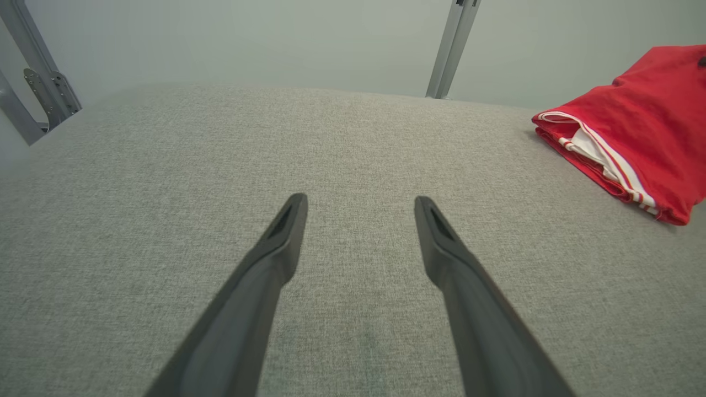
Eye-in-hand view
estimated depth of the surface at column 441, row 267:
7.8cm.
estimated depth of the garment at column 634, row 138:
27.2cm.
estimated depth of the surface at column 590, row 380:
14.9cm.
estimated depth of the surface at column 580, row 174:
28.5cm.
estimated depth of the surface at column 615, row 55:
68.8cm.
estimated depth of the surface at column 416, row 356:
15.0cm.
